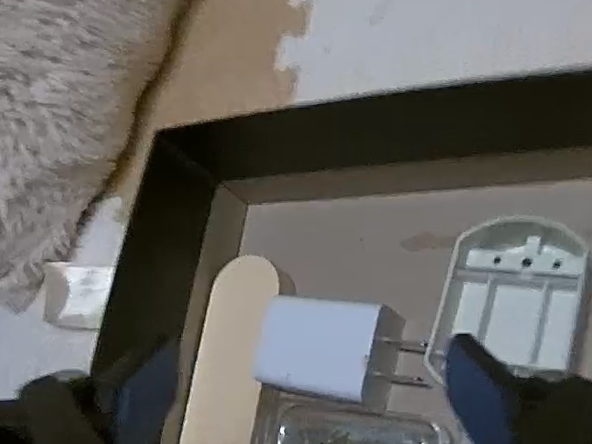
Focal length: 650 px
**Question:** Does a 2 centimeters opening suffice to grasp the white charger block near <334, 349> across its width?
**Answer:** No.

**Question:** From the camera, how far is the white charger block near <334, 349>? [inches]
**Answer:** Close to 8.8 inches.

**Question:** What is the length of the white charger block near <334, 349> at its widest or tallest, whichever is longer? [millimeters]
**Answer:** It measures roughly 51 millimeters.

